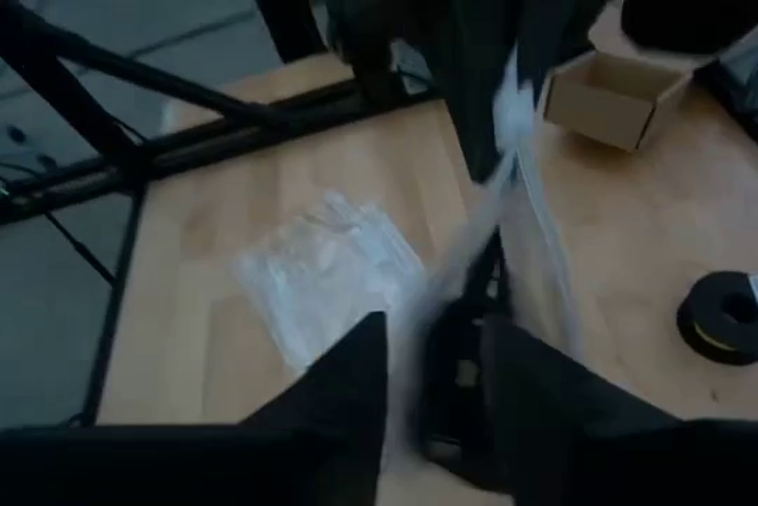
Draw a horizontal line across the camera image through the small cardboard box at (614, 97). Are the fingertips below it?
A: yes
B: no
A: yes
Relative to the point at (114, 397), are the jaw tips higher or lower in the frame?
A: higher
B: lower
A: higher
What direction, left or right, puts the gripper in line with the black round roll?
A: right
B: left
A: right
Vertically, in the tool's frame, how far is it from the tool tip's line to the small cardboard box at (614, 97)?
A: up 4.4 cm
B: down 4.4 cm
A: up 4.4 cm
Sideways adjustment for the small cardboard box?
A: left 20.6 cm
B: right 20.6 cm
B: right 20.6 cm
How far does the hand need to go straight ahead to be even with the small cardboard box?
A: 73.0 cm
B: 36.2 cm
B: 36.2 cm
